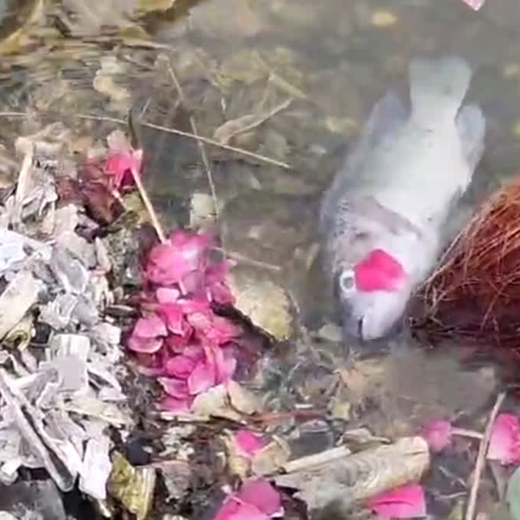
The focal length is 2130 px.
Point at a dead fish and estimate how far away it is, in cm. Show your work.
Pixel: (398, 196)
Endpoints: (348, 331), (454, 56)
Size in pixels = √((454 - 348)² + (331 - 56)²) = 295 px
Real size ≈ 11.6 cm
Distance from the camera = focal length × real size / size in pixels = 2130 × 11.6 / 295 = 83.8 cm
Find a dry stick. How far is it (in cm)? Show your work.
Pixel: (191, 136)
Endpoints: (78, 114), (289, 166)
Size in pixels = √((289 - 78)² + (166 - 114)²) = 217 px
Real size ≈ 8.9 cm
Distance from the camera = focal length × real size / size in pixels = 2130 × 8.9 / 217 = 87.4 cm
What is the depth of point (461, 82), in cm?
87.7
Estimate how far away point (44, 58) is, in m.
0.89
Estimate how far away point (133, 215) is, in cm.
83.5
